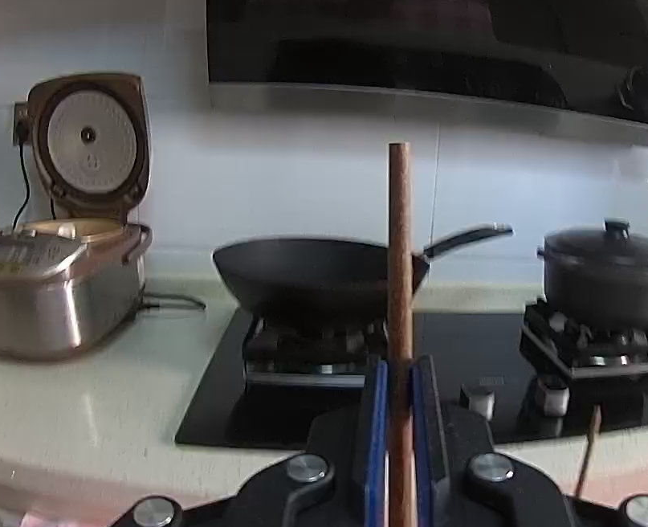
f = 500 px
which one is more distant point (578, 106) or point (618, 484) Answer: point (578, 106)
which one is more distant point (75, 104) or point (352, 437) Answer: point (75, 104)
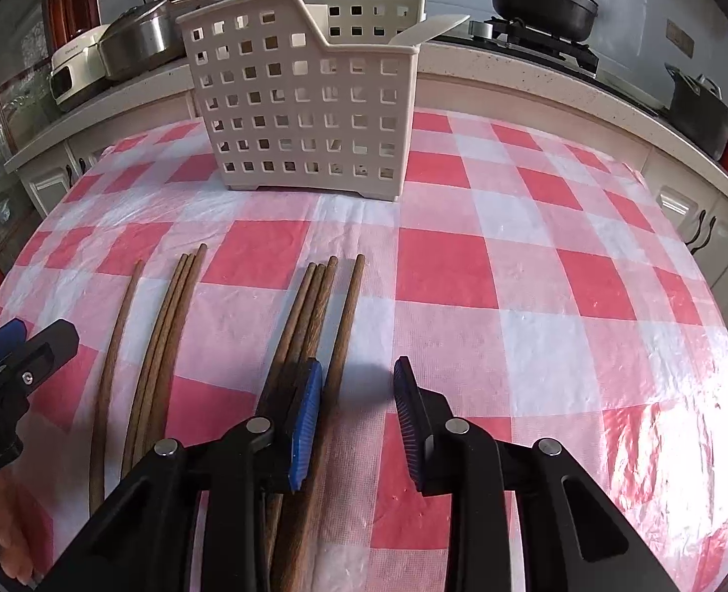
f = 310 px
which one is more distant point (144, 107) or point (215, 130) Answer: point (144, 107)
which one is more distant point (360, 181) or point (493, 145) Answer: point (493, 145)
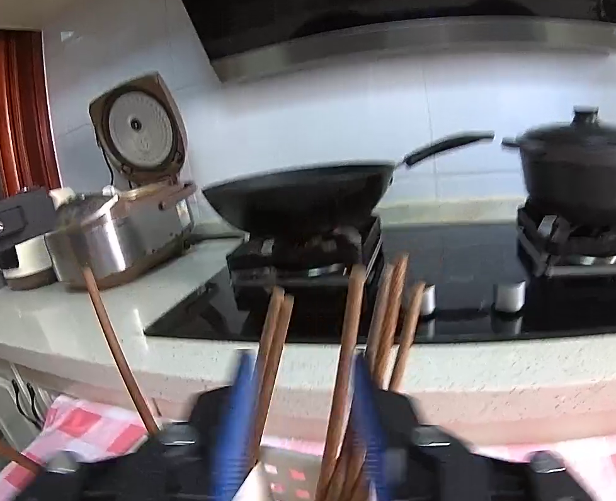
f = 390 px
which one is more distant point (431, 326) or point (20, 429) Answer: point (20, 429)
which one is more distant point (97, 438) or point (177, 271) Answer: point (177, 271)
